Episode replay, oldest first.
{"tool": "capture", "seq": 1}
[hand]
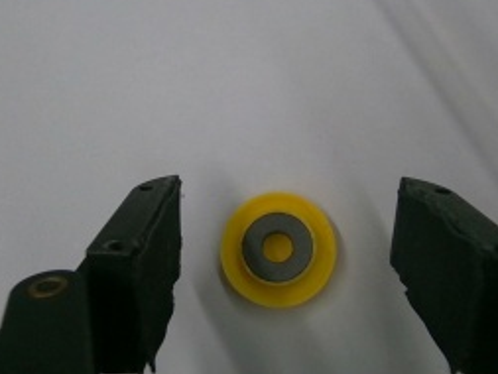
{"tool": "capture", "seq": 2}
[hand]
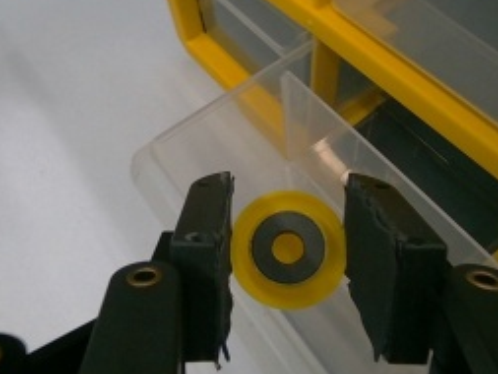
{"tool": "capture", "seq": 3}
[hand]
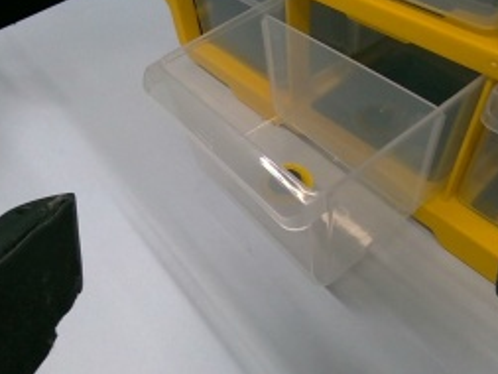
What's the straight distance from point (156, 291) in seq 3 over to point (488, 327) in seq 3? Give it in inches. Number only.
6.9

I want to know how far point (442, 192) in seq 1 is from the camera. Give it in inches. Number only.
3.4

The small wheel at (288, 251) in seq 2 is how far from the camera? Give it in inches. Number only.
3.5

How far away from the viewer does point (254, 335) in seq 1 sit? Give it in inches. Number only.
4.4

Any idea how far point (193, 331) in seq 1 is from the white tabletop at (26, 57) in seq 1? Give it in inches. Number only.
4.3

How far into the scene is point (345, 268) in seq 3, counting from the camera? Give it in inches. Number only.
8.8

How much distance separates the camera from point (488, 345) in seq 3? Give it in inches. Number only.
8.2

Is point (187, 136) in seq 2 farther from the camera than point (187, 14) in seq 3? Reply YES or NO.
NO.

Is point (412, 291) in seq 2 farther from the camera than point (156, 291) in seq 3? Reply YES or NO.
NO.

